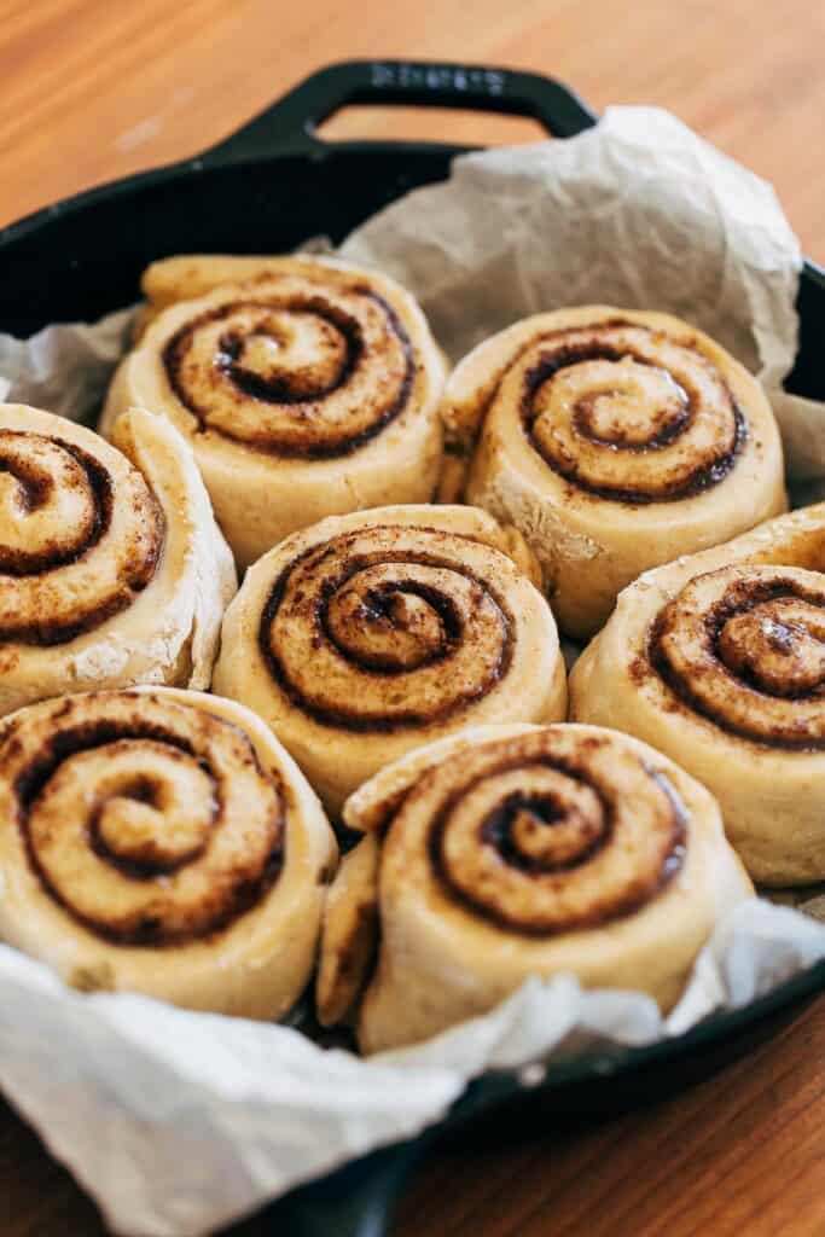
Length of the straight line joining the unbaked cinnamon roll at (527, 877) and the point at (22, 504)?
15.0cm
Tell me the distance between the point at (296, 952) and the point at (161, 633).
8.4cm
Quick one: depth of the point at (296, 952)?
49.4cm
The point at (22, 504) and the point at (541, 191): which one is nearer to the camera?
The point at (22, 504)
